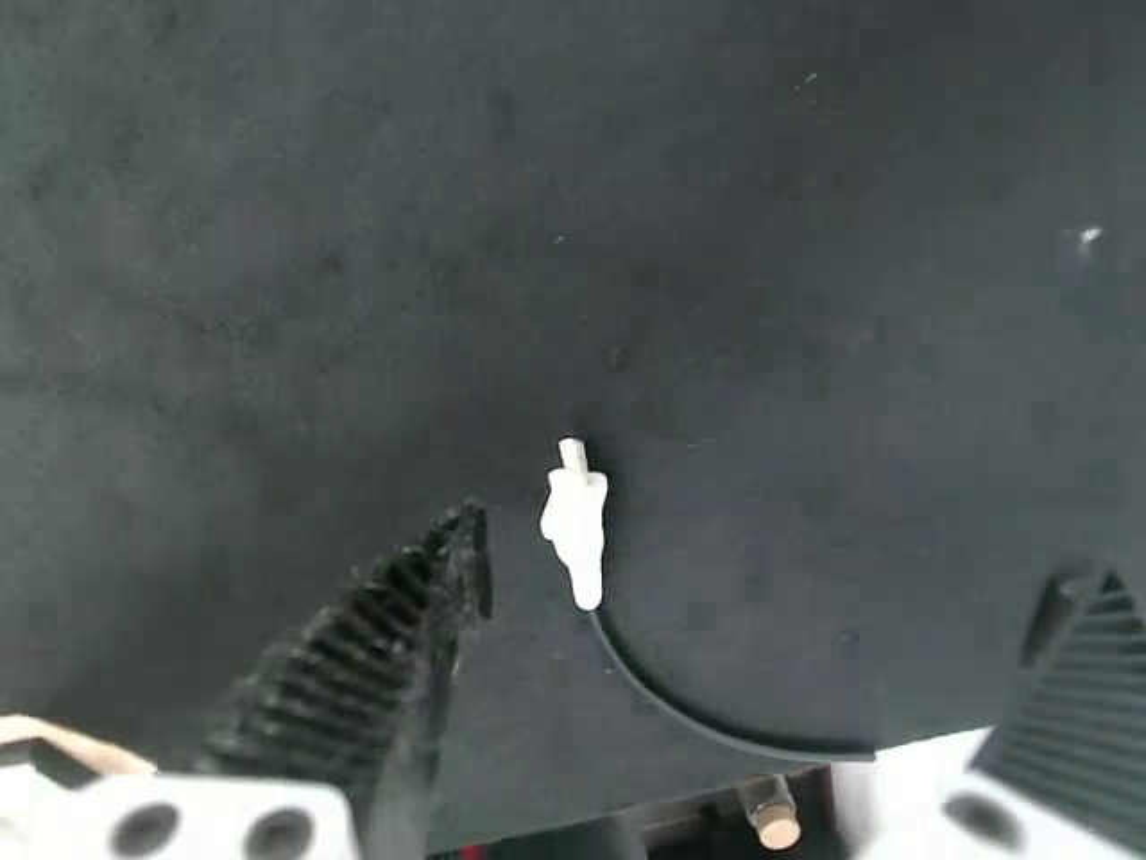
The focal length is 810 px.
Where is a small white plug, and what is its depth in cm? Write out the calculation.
Position in the image: (575, 509)
Endpoints: (571, 575), (577, 439)
Span in the image = √((577 − 571)² + (575 − 439)²) = 136 px
Real span ≈ 3.9 cm
Distance from the camera = focal length × real span ÷ span in the image = 810 × 3.9 ÷ 136 = 23.2 cm
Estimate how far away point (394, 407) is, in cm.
21.4
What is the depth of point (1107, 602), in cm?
10.0
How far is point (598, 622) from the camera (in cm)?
24.2
